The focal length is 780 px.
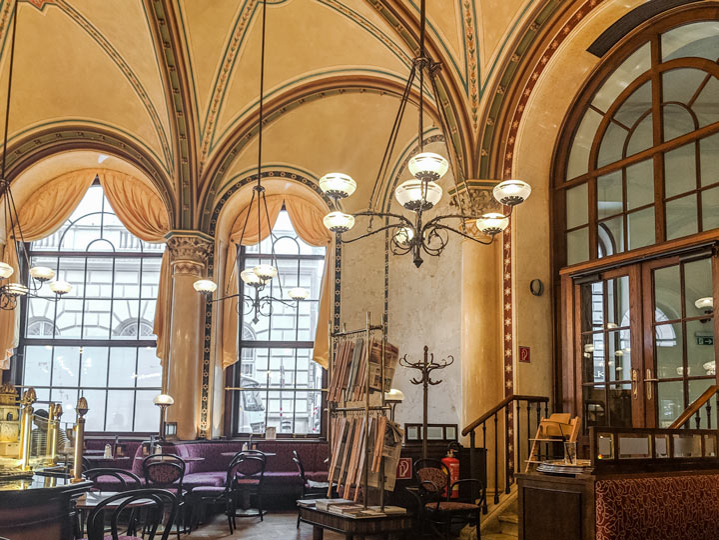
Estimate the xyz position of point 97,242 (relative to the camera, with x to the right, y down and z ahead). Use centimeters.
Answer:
(-447, -47, 1338)

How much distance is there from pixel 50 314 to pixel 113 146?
3.13 m

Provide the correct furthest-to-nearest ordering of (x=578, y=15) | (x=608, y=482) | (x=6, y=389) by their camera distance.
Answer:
(x=578, y=15) > (x=6, y=389) > (x=608, y=482)

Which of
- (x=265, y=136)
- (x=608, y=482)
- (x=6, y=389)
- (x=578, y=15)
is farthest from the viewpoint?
(x=265, y=136)

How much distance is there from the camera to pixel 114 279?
13.2 m

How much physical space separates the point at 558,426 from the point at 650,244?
208cm

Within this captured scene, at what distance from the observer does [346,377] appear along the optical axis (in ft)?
18.9

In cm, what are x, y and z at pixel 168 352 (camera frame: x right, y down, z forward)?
(-296, 128, 1215)

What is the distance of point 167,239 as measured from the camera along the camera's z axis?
12.1 m

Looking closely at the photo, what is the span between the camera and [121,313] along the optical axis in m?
13.2

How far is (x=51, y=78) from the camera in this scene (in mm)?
11516

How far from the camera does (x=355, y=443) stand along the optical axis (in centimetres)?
548

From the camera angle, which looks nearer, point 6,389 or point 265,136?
point 6,389

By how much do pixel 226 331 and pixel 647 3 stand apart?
7.79 metres

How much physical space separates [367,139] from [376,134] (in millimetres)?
168

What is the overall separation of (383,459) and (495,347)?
3.78 meters

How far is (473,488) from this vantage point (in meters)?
8.33

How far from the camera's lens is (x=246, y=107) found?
11.5 meters

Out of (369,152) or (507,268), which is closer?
(507,268)

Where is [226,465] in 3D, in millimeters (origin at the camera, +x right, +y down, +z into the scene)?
(-1973, 2889, 11594)

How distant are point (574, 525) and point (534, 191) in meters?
4.93

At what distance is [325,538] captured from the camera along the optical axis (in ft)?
27.1

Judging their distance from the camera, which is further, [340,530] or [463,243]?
[463,243]
